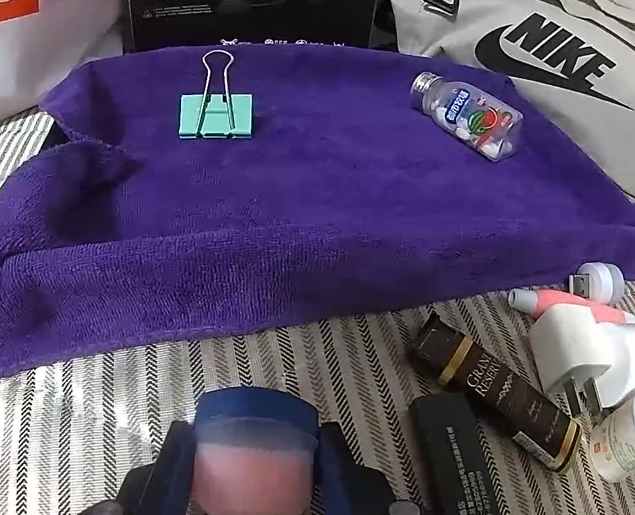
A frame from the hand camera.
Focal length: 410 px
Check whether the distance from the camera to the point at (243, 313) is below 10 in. yes
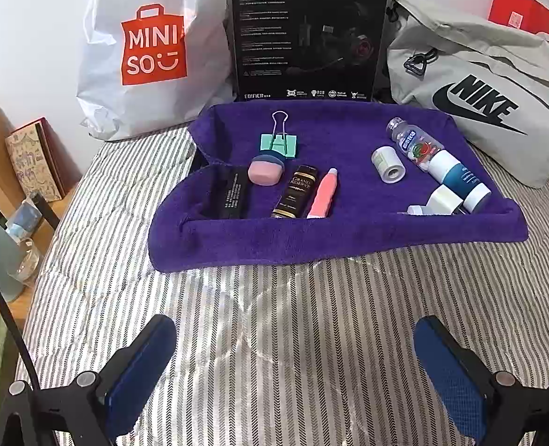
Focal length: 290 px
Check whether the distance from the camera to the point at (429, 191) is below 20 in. yes
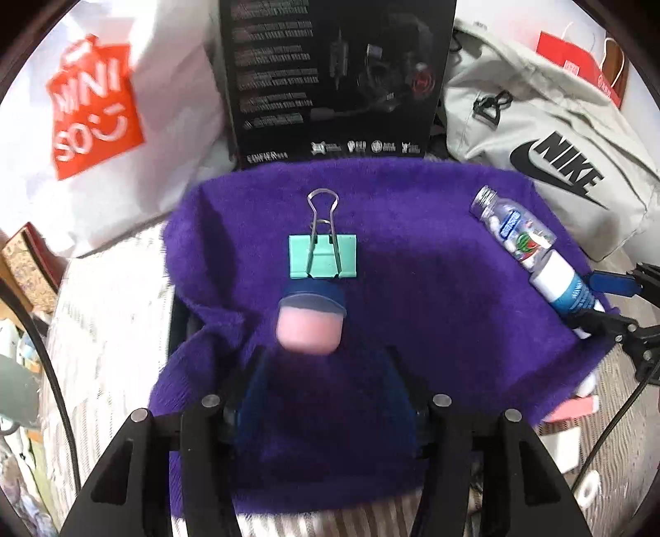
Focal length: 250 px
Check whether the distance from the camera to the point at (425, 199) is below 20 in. yes
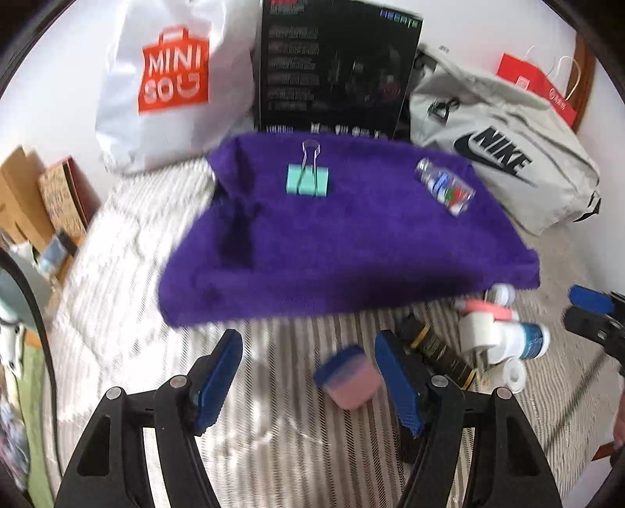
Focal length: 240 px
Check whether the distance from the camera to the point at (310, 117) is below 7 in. no
